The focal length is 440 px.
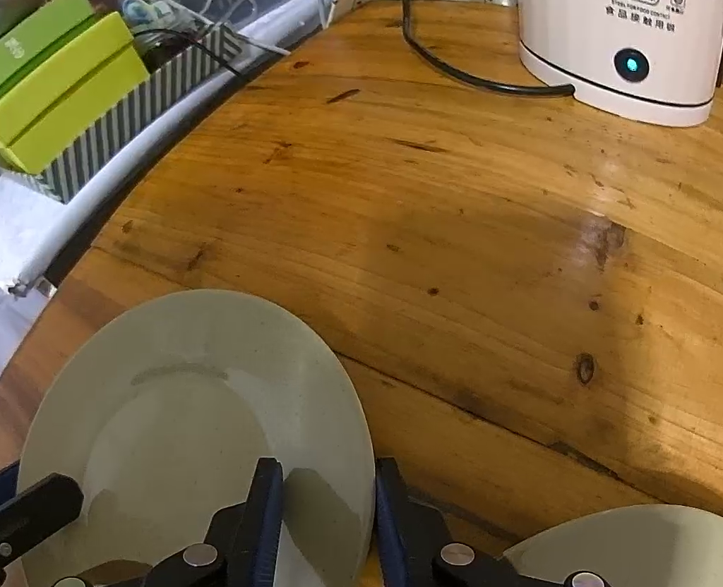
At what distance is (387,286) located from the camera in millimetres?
169

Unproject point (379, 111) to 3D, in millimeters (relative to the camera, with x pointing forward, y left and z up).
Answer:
(244, -12, 109)

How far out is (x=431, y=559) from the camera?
74 millimetres

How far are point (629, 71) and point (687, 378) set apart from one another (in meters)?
0.17

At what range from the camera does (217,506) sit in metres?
0.12

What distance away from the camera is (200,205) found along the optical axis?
0.745 feet

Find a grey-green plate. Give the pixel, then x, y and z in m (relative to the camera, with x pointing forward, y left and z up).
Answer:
(181, 417), at (0.139, 0.063, -0.043)

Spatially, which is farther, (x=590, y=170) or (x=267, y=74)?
(x=267, y=74)

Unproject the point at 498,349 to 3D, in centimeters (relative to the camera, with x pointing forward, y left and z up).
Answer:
(14.5, -4.8, -1.8)

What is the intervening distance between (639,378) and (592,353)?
20 mm

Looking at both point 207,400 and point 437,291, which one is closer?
point 207,400

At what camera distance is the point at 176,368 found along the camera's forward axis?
0.488 ft

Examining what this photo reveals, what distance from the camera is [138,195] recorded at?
254mm

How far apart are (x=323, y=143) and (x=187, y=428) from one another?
168mm

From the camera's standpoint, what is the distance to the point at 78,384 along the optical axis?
0.486ft

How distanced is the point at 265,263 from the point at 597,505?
0.529 ft

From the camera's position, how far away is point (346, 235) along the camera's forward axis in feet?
0.62

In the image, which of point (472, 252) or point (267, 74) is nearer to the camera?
point (472, 252)
